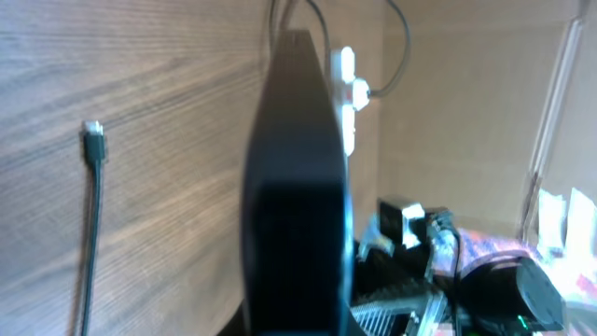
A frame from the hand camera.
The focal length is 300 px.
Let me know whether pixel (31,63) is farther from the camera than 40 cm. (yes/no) no
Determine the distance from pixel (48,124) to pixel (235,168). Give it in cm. 19.2
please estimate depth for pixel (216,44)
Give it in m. 0.307
